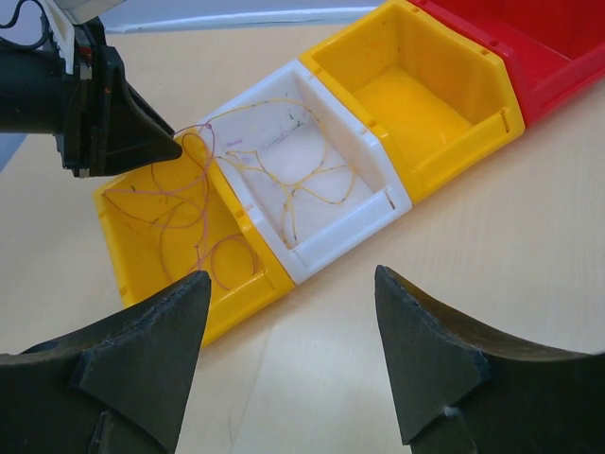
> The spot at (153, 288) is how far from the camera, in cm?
Approximately 35.0cm.
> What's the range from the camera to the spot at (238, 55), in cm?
52.8cm.
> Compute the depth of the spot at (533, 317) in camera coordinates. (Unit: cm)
That's 28.0cm.
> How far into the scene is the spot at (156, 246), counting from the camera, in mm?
It's 407mm away.
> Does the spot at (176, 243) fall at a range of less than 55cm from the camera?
yes
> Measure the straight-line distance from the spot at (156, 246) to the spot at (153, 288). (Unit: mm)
Best guess: 71mm.
